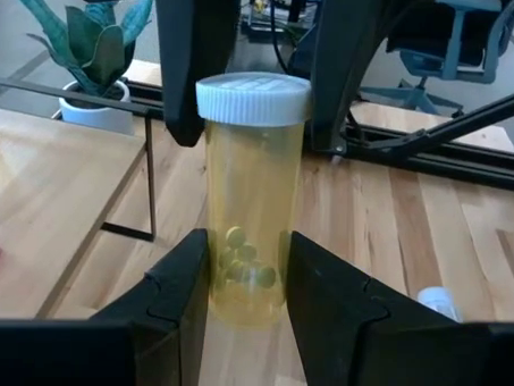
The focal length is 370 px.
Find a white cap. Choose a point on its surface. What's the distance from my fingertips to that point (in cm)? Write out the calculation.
Where the fingertips would meet: pixel (251, 249), depth ≈ 11.0 cm
White cap: pixel (244, 98), depth ≈ 7.8 cm
Forward = object depth - fingertip depth = 7.8 - 11.0 = -3.2 cm
Right of the fingertips ≈ -0.4 cm
Down from the fingertips ≈ -3.7 cm
Straight-line distance = √(forward² + right² + down²) = √((-3.2)² + (-0.4)² + (-3.7)²) = 4.9 cm
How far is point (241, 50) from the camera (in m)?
2.56
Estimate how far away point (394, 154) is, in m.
0.56
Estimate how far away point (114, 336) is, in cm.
3.4
